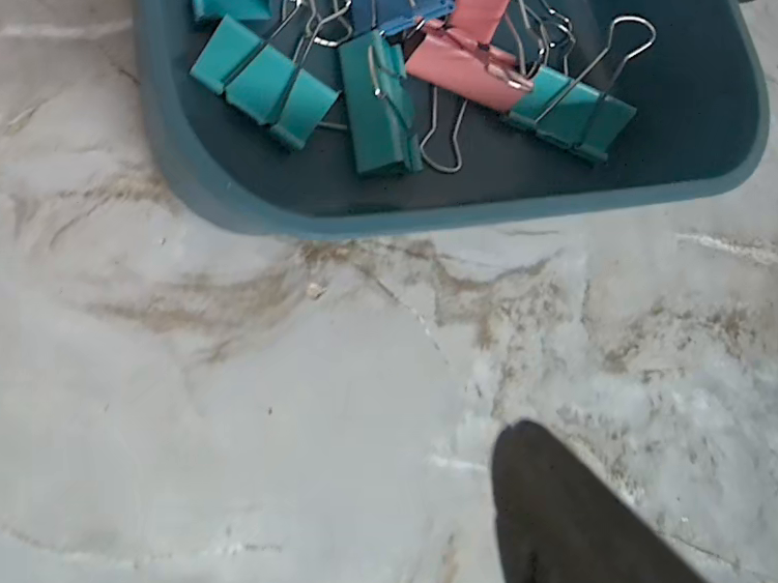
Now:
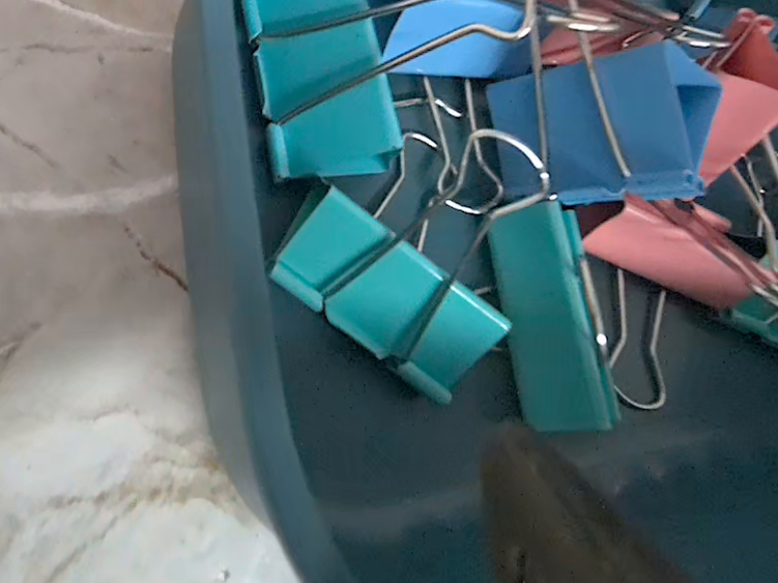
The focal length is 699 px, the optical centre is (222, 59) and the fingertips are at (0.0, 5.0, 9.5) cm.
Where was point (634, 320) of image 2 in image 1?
[443, 118]
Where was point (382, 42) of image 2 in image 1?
out of view
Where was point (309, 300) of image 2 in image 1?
[214, 88]
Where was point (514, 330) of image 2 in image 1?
[346, 108]
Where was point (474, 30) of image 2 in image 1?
out of view
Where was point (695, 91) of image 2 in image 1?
out of view
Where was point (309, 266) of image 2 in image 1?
[215, 67]
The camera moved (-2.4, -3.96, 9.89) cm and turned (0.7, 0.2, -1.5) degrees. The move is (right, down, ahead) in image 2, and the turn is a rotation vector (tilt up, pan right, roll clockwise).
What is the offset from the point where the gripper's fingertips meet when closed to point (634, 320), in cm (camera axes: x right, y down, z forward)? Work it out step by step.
In image 1: (443, 118)
Lens distortion: small
Without the rotation = (443, 118) rotated by (-0.7, -0.2, 1.5) degrees = (439, 132)
Shift in x = 439 - 634 = -195 px
Pixels from centre = 439 - 222 = 217 px
Depth = (focal length * move right - pixels from centre * move ahead) / shift = (699 * (-2.4) - 217 * 9.89) / (-195) = (-1677.6 - 2146.13) / (-195) = -3823.73 / (-195) = 19.6 cm
Right of the camera ≈ 11.6 cm
Down from the camera ≈ 6.8 cm
From the fingertips = (right, down, depth) - fingertips = (11.6, 6.8, 19.6) - (0.0, 5.0, 9.5) = (11.6, 1.8, 10.1) cm
If I closed now, would that point be between the fingertips? no
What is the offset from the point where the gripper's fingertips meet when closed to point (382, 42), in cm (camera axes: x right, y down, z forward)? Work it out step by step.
In image 1: out of view, so can't triangulate
Depth by eye ≈ 17.9 cm
Right of the camera = (x - centre x) * depth / focal length = (382 - 222) * 17.9 / 699 = 4.1 cm
Down from the camera = (y - centre y) * depth / focal length = (42 - 59) * 17.9 / 699 = -0.4 cm
From the fingertips = (right, down, depth) - fingertips = (4.1, -0.4, 17.9) - (0.0, 5.0, 9.5) = (4.1, -5.4, 8.4) cm
If I closed now, would that point be between the fingertips? no
